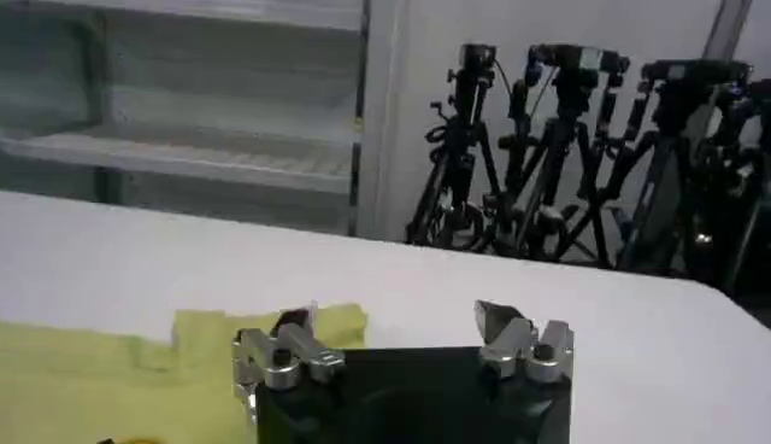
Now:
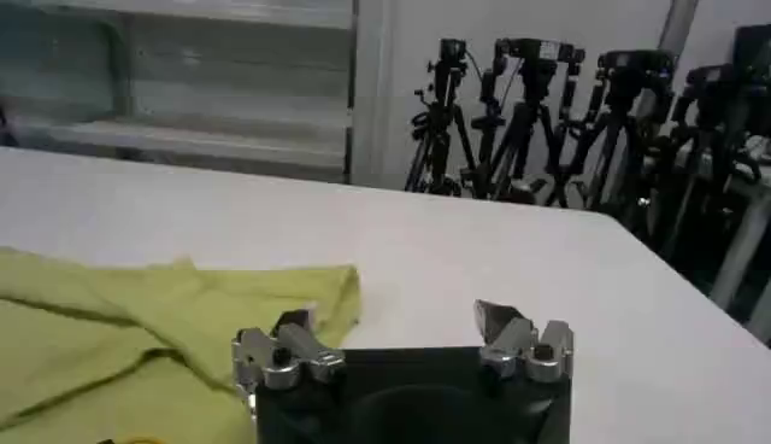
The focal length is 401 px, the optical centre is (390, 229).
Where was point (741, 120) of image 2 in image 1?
out of view
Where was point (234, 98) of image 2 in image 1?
[225, 107]
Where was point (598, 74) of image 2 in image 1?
[640, 85]
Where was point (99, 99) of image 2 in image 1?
[70, 107]
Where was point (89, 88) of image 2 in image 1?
[59, 95]
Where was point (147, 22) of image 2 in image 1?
[128, 20]
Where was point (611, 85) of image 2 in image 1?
[660, 99]
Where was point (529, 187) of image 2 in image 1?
[560, 215]
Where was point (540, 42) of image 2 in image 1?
[580, 49]
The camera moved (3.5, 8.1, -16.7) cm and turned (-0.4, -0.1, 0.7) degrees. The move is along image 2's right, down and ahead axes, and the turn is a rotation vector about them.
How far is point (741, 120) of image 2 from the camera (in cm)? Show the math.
Same point in image 1: out of view, so can't triangulate
Estimated depth ≈ 112.1 cm
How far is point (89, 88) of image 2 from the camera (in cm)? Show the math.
Same point in image 1: (59, 95)
Lens distortion: small
Without the rotation = (59, 95) rotated by (0.4, 0.1, -0.7) degrees = (58, 96)
Shift in x = 58 − 89 = -31 px
Pixels from centre = 58 − 390 = -332 px
Depth = (focal length × move right − pixels from centre × move ahead) / shift = (401 × 3.5 − (-332) × (-16.7)) / (-31) = (1403.5 − 5544.4) / (-31) = -4140.9 / (-31) = 133.6 cm
